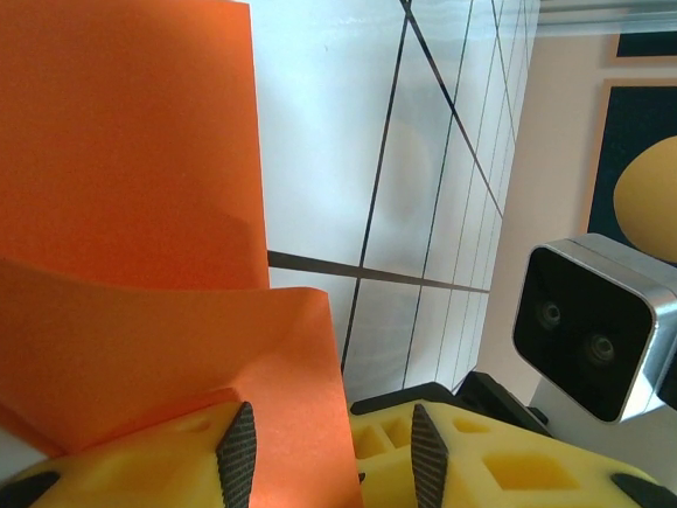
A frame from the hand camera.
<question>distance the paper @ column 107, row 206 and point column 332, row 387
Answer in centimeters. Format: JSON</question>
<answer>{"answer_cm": 6.2}</answer>
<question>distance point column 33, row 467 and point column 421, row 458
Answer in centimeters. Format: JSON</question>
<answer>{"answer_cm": 6.7}</answer>
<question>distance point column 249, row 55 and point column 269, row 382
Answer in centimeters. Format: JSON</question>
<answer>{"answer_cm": 6.6}</answer>
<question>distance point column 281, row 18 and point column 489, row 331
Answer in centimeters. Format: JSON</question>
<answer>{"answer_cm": 63.6}</answer>
